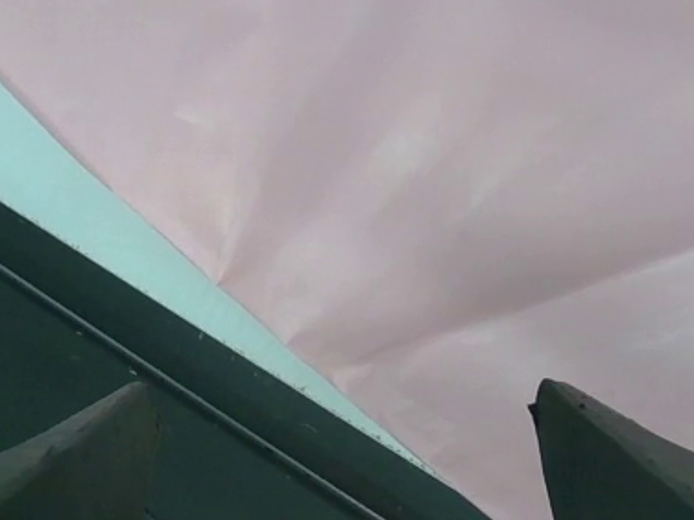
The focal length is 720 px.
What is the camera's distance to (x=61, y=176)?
15.94 inches

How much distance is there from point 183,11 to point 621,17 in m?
0.218

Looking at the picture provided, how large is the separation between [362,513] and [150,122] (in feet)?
0.758

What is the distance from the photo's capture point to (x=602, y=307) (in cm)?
31.7

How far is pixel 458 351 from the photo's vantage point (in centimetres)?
33.4

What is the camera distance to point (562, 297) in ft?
1.058

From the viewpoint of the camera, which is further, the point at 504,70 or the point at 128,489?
the point at 504,70

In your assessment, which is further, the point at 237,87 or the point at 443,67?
the point at 237,87

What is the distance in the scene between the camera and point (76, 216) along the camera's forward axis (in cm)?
40.0

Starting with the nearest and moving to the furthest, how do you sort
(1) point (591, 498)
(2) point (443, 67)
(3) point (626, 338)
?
(1) point (591, 498)
(3) point (626, 338)
(2) point (443, 67)

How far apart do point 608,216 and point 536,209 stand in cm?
3.1

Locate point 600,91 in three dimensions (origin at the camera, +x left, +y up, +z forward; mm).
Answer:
(-113, 75, 324)

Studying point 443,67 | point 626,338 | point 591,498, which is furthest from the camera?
point 443,67

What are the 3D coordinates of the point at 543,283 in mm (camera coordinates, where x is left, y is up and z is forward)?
(-89, -11, 325)

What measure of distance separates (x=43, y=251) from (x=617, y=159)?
306 millimetres

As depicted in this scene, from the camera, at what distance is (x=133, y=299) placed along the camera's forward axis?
387 millimetres

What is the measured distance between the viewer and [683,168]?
31.2 centimetres

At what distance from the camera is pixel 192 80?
1.260 feet

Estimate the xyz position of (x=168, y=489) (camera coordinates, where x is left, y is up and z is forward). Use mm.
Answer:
(93, -120, 369)

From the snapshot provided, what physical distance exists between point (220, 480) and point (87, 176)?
0.593ft

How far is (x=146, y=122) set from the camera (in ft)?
1.280

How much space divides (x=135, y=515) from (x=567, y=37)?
0.932ft
